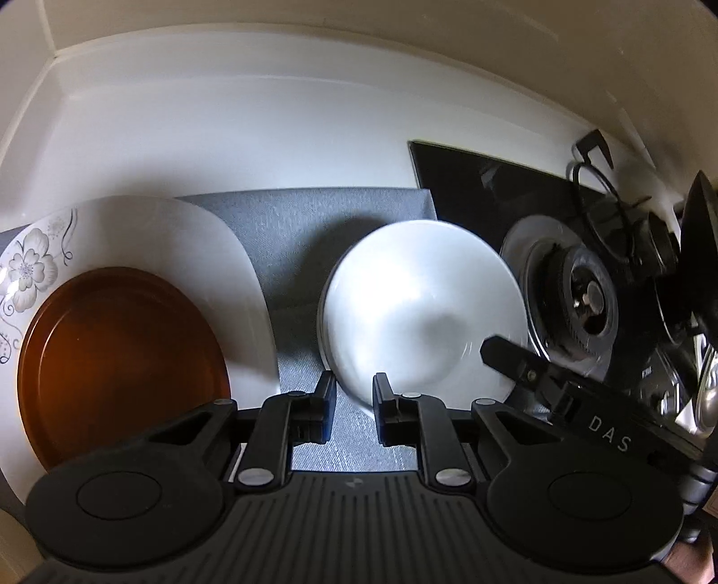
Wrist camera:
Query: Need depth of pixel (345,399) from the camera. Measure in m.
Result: 0.212 m
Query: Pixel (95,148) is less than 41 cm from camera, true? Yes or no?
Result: yes
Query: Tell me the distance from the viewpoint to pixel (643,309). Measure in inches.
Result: 15.4 in
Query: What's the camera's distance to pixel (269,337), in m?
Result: 0.174 m
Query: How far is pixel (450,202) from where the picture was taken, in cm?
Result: 28.8 cm
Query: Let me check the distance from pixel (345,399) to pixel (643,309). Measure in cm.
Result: 49.1 cm
